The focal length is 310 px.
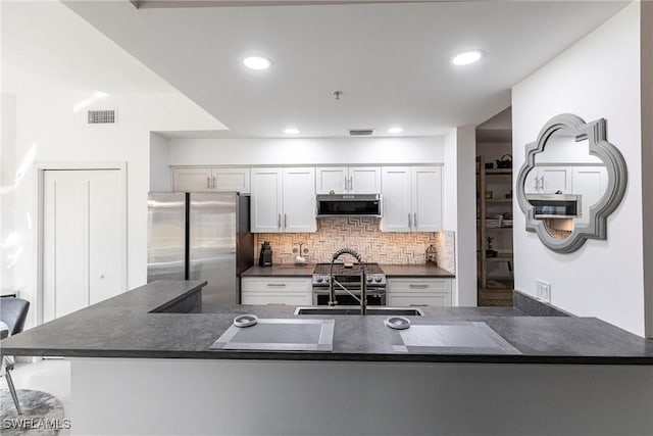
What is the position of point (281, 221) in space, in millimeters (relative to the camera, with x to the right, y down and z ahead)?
(-553, 37, 3750)

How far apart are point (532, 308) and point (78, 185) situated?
4279 millimetres

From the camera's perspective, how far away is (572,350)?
1122 millimetres

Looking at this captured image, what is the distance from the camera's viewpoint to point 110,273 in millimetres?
3324

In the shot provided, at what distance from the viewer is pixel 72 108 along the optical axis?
10.7ft

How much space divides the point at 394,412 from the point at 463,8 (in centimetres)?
170

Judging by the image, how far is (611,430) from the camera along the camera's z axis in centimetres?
121

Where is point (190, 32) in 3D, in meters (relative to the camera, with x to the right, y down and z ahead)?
(-0.64, -0.88, 1.45)

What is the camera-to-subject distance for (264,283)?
11.3 ft

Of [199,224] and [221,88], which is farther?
[199,224]

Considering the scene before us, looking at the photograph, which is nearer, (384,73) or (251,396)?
(251,396)

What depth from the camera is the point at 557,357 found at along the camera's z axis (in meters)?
1.08

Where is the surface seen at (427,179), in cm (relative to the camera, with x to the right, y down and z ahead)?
(120, -46, 368)

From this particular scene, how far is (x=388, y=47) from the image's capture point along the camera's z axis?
1.60 m

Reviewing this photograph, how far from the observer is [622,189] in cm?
132

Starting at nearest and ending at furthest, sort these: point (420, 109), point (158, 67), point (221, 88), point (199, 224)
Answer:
point (158, 67) → point (221, 88) → point (420, 109) → point (199, 224)

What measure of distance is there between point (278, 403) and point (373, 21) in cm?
171

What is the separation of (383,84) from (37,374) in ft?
13.9

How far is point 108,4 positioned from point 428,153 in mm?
3165

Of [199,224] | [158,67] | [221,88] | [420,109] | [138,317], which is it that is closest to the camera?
[138,317]

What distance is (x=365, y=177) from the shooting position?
3717mm

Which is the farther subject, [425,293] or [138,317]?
[425,293]

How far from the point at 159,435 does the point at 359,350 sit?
0.91 m
